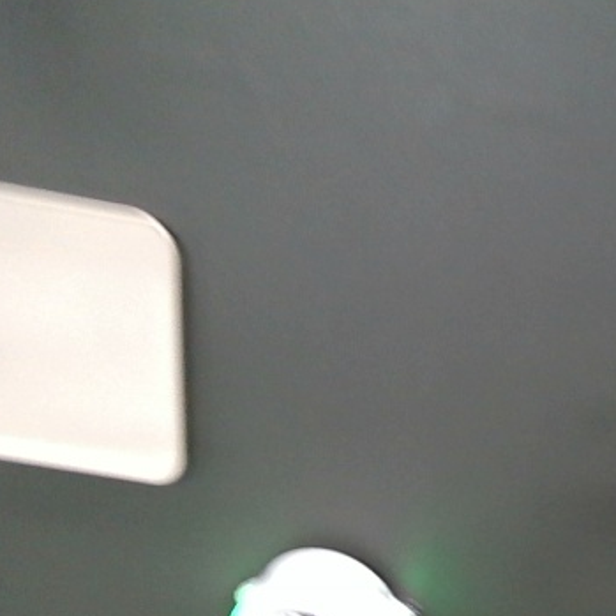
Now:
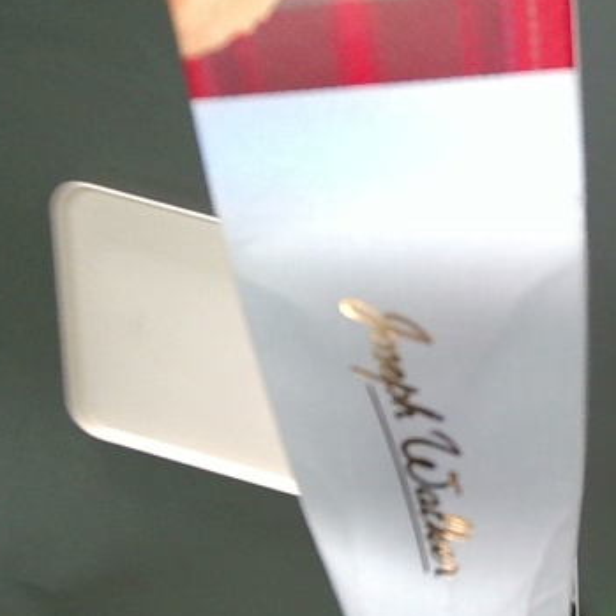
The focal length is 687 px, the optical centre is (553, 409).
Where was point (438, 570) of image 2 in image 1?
moved
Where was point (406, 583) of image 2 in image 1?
moved
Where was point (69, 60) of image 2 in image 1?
out of view
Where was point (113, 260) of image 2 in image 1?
out of view
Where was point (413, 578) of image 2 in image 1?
moved
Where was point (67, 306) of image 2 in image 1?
out of view
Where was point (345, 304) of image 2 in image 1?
out of view
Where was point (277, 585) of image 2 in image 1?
[90, 577]
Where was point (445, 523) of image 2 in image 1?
out of view
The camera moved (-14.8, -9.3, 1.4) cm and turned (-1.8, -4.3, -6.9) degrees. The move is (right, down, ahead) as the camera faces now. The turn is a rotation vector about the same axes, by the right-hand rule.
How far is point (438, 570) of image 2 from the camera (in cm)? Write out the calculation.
In image 1: it moved, so can't triangulate
Depth ≈ 7.0 cm
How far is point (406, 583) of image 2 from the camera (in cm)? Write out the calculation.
In image 1: it moved, so can't triangulate
Depth ≈ 7.1 cm
